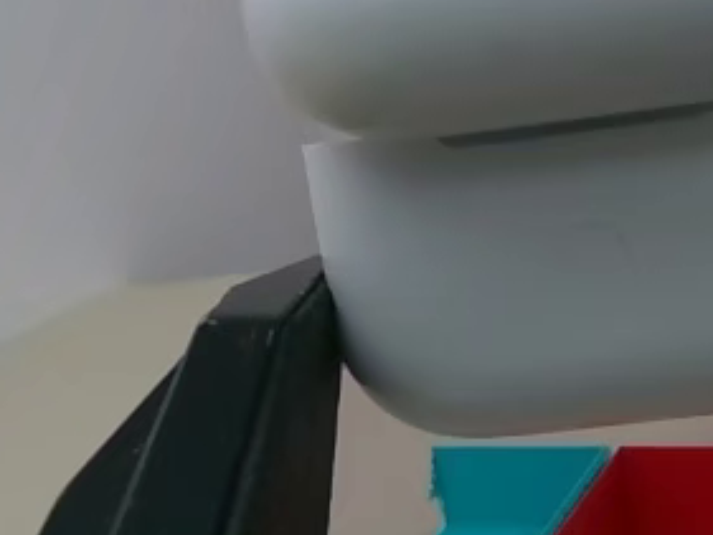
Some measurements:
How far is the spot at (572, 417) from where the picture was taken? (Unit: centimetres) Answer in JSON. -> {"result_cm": 8.8}
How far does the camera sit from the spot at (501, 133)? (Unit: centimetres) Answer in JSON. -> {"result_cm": 8.3}
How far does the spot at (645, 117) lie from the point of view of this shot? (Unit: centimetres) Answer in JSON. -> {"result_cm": 8.0}
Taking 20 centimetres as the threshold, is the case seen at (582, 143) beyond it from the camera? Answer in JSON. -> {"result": false}
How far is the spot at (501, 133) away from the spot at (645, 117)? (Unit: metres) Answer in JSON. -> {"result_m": 0.012}
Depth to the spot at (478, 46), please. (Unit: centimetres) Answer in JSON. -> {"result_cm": 7.3}
